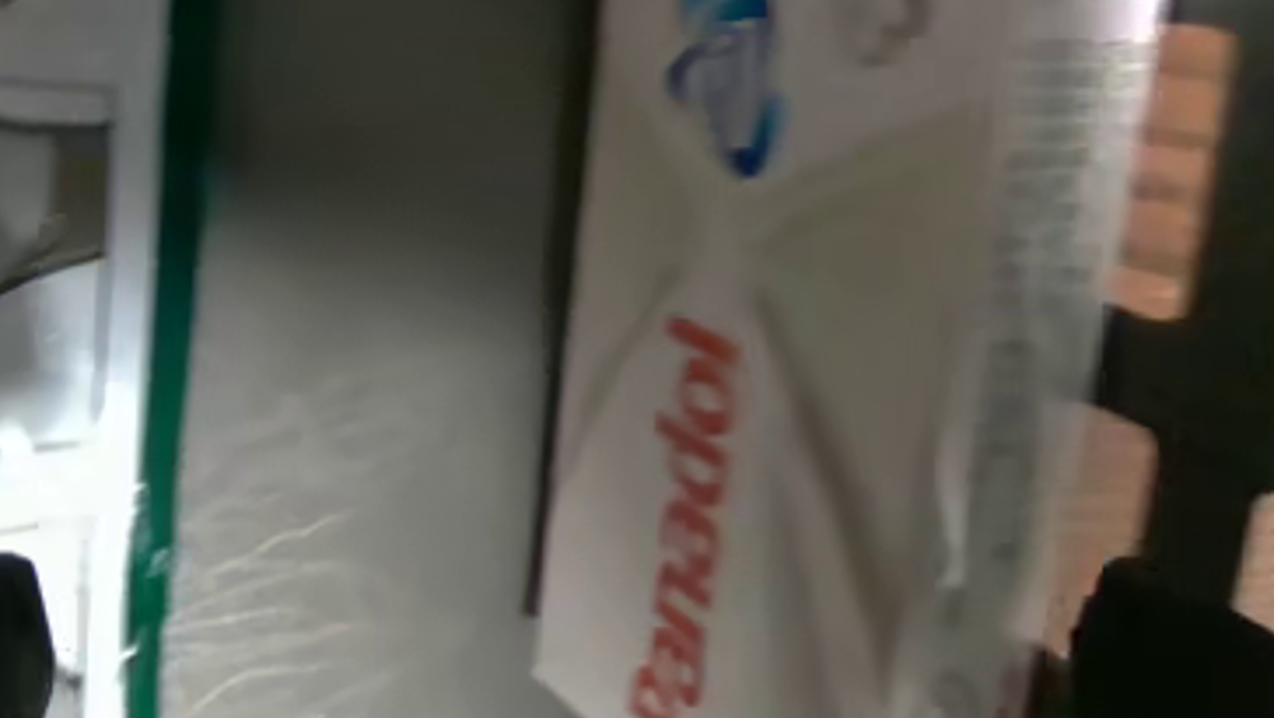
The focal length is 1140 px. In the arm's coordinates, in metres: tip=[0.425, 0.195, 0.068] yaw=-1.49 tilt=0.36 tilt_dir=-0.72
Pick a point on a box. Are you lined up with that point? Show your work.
Box: pixel (771, 320)
Going straight down, the gripper lands at: (444, 425)
Error right in the image ≈ 0.026 m
Error up in the image ≈ 0.021 m
Image right, in the arm's axes = (cos(yaw), sin(yaw)) = (cos(-1.49), sin(-1.49)) = (0.081, -0.997)
Image up, in the arm's axes = (-sin(yaw), cos(yaw)) = (0.997, 0.081)
Move = error right · image right + error up · image up = 0.026 · (0.081, -0.997) + 0.021 · (0.997, 0.081) = (0.023, -0.024) m
Goal = tip + move = (0.425, 0.195) + (0.023, -0.024) = (0.448, 0.171) m
Length of the move = √(0.023² + (-0.024)²) = 0.033 m
Lined up (within 0.02 m)? 0.033 ≥ 0.02, so no
